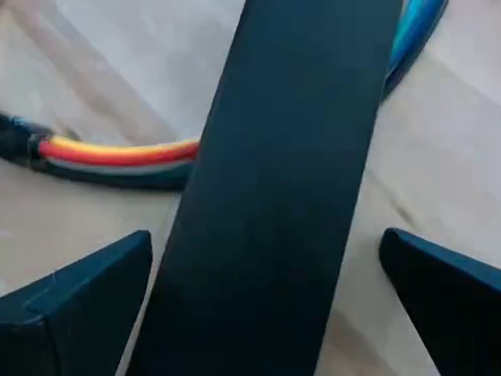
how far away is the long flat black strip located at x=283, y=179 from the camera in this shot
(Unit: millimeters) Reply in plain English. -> Its depth is about 96 mm.
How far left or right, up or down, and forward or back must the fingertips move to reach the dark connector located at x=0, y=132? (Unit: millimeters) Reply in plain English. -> 105 mm to the left, 31 mm up and 35 mm forward in the gripper frame.
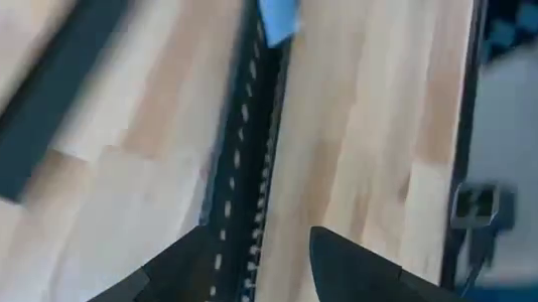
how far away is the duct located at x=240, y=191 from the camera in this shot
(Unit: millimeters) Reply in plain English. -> Its depth is about 311 mm.
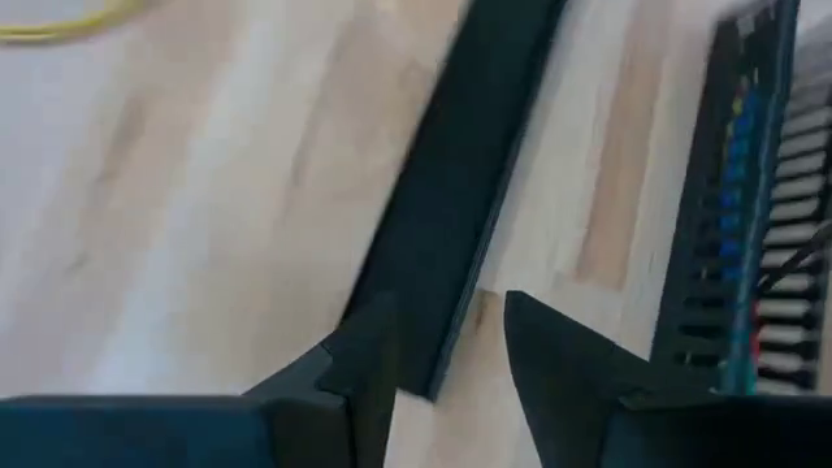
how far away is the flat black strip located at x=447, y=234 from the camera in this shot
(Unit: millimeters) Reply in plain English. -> Its depth is about 188 mm.
